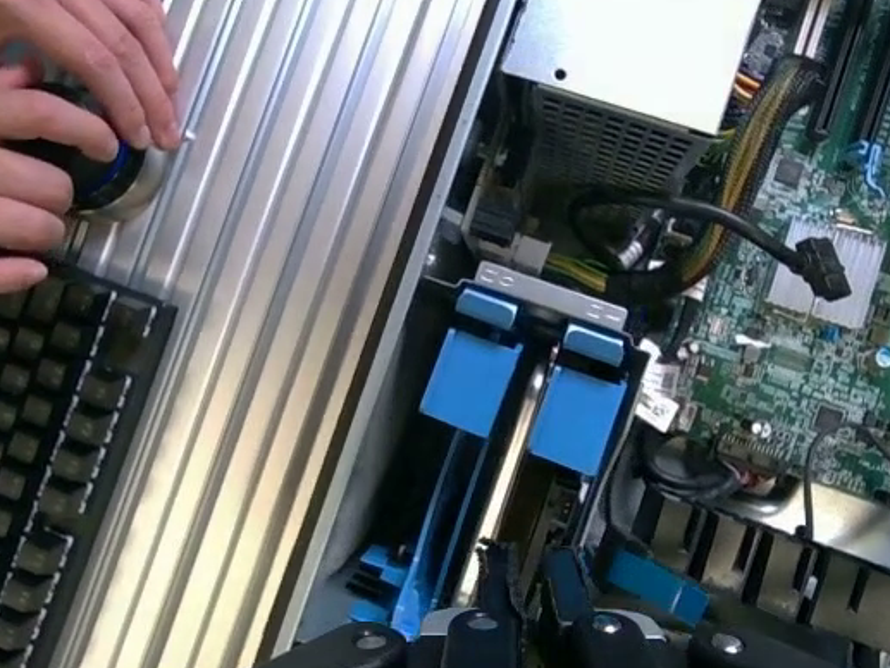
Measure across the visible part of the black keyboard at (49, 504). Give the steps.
Actual size ≈ 19.9 cm
Edge pixels: (49, 278), (49, 661)
Size in pixels = 661 − 278 = 383 px
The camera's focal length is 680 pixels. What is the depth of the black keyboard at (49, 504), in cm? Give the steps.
Distance = focal length × actual size ÷ size in pixels = 680 × 19.9 ÷ 383 = 35.3 cm
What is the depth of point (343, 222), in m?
0.368
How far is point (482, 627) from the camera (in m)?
0.109
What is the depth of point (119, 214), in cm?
37.1
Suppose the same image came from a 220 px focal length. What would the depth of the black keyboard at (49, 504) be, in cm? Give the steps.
Distance = focal length × actual size ÷ size in pixels = 220 × 19.9 ÷ 383 = 11.4 cm
